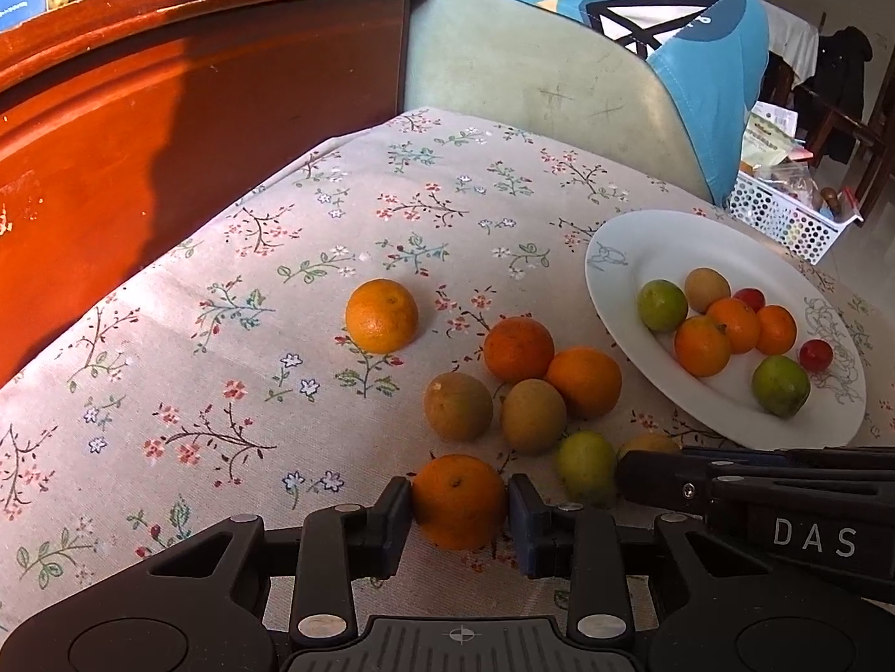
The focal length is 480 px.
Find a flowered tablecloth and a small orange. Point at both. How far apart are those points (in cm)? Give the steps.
Flowered tablecloth: at (207, 314), depth ~ 22.3 cm
Small orange: at (459, 496), depth ~ 14.8 cm
Difference in the image plane ~ 15.0 cm
Depth difference = 22.3 - 14.8 = 7.5 cm
Distance = sqrt(difference in the image plane**2 + depth difference**2) = sqrt(15.0**2 + 7.5**2) = 16.8 cm
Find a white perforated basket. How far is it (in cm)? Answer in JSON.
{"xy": [782, 218], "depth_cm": 101.6}
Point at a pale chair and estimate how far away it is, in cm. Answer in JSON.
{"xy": [526, 71], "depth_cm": 36.7}
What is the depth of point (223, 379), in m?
0.199
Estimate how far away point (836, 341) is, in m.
0.255
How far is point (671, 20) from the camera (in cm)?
27.7
